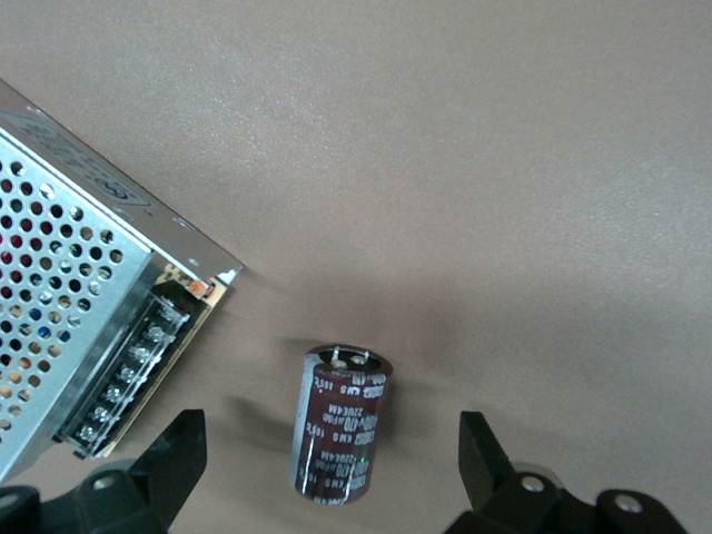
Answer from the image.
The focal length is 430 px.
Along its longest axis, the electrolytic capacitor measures 2 inches.
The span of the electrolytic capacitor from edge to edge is 1 inch.
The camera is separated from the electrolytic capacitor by 5 inches.
